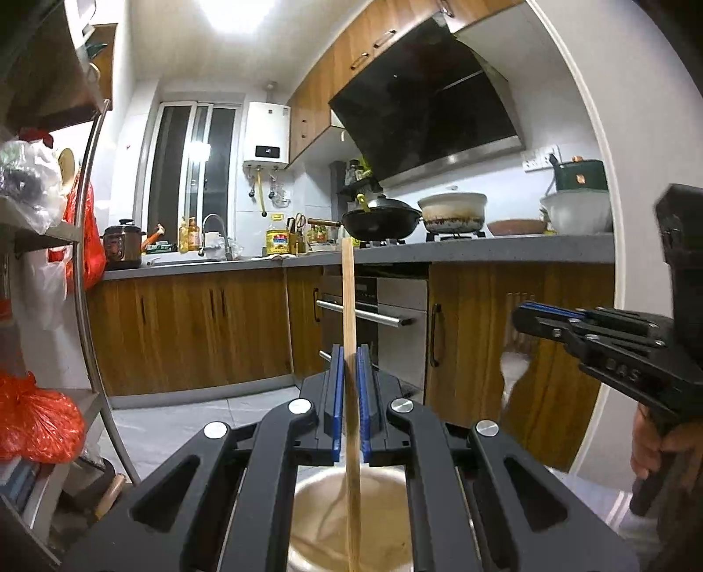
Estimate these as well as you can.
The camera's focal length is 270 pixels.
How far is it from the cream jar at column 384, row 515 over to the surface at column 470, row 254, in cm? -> 46.2 cm.
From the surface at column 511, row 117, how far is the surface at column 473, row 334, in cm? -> 84.1 cm.
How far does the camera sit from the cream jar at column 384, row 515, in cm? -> 11.6 cm.
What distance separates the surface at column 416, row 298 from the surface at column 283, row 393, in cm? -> 117.2 cm.
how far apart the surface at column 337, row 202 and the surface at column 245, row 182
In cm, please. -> 73.8 cm.
